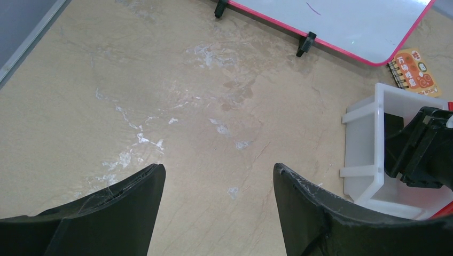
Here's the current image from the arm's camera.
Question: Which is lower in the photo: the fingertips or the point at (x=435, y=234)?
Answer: the point at (x=435, y=234)

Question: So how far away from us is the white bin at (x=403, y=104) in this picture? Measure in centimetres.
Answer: 34.6 cm

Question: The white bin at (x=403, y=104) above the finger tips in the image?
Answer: yes

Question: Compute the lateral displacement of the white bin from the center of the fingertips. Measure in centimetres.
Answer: 27.2 cm right

